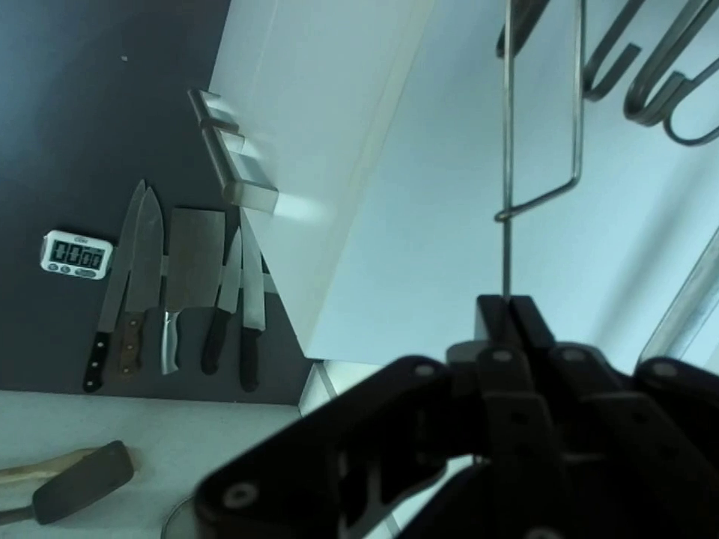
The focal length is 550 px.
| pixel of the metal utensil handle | (x=713, y=277) |
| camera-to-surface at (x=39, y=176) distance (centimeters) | 77.3 |
